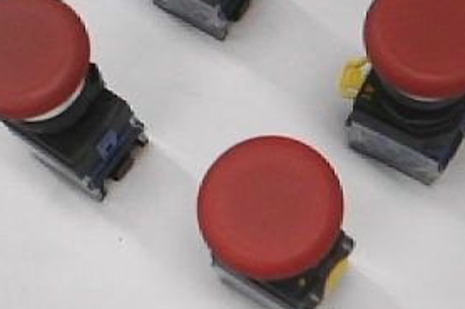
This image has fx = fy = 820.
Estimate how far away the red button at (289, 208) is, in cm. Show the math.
True size ≈ 3.7 cm
Edges: (198, 208), (342, 208)
Apparent size = 342 − 198 = 144 px
Distance = focal length × true size / apparent size = 820 × 3.7 / 144 = 21.1 cm
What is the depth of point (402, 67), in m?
0.219
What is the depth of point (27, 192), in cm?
29.5
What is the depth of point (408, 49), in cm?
22.0
